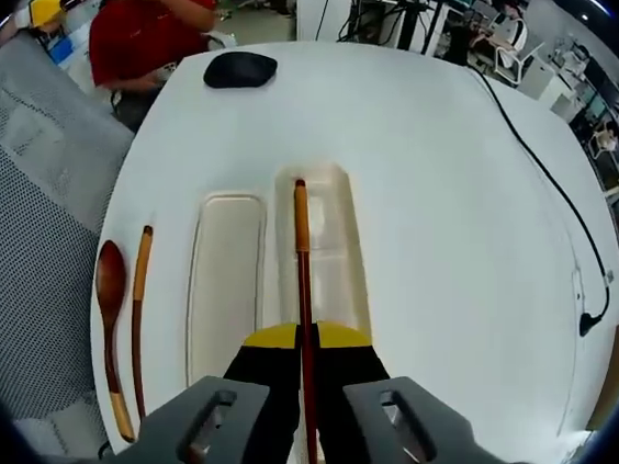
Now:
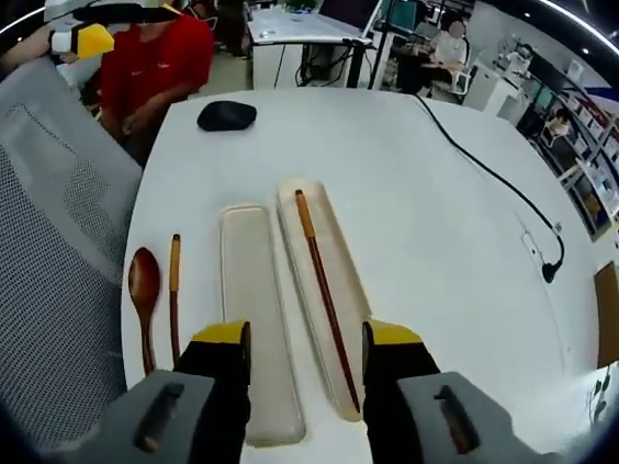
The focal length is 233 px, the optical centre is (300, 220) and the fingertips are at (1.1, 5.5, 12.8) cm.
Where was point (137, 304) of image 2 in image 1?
[102, 304]
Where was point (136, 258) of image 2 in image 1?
[103, 252]
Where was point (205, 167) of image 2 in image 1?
[201, 134]
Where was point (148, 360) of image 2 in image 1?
[109, 366]
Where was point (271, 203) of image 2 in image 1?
[271, 191]
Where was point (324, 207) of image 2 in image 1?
[340, 201]
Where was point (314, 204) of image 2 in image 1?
[328, 197]
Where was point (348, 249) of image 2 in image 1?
[362, 260]
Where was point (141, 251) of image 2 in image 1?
[107, 245]
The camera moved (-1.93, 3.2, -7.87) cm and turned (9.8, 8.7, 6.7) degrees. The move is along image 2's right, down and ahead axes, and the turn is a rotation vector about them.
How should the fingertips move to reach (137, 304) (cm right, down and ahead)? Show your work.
Match in image 1: (102, 304)
Lens distortion: too large to triangulate
Depth: about 17.2 cm
Right of the camera: about -15.7 cm
Down from the camera: about 8.0 cm
Offset = (right, down, depth) - fingertips = (-15.7, 8.0, 17.2) - (1.1, 5.5, 12.8) = (-16.8, 2.5, 4.4) cm
Would the fingertips close on that exact spot? no
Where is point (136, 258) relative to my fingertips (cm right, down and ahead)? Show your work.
Match in image 1: (103, 252)
Lens distortion: too large to triangulate
Depth: about 19.0 cm
Right of the camera: about -16.6 cm
Down from the camera: about 3.8 cm
Offset = (right, down, depth) - fingertips = (-16.6, 3.8, 19.0) - (1.1, 5.5, 12.8) = (-17.7, -1.7, 6.2) cm
Would the fingertips close on that exact spot? no
